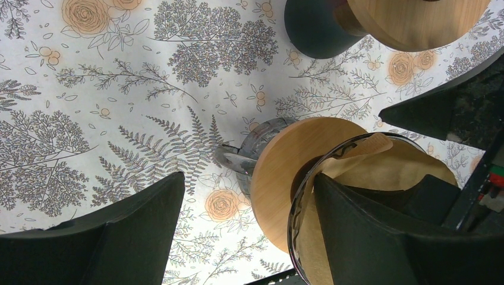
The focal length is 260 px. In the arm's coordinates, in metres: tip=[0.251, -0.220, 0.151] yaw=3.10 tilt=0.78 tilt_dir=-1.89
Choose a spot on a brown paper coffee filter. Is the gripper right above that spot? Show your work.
Brown paper coffee filter: pixel (392, 172)
Going straight down, the gripper lands at: (216, 145)
Error right in the picture ≈ 0.083 m
Error up in the picture ≈ 0.002 m
Picture right, in the arm's axes = (cos(yaw), sin(yaw)) = (cos(3.10), sin(3.10)) = (-0.999, 0.042)
Picture up, in the arm's axes = (-sin(yaw), cos(yaw)) = (-0.042, -0.999)
Move = error right × picture right + error up × picture up = 0.083 × (-0.999, 0.042) + 0.002 × (-0.042, -0.999) = (-0.083, 0.001) m
New position = tip + move = (0.251, -0.220) + (-0.083, 0.001) = (0.168, -0.219) m
Distance to move = √((-0.083)² + 0.001²) = 0.083 m
Lined up (within 0.02 m)? 0.083 ≥ 0.02, so no
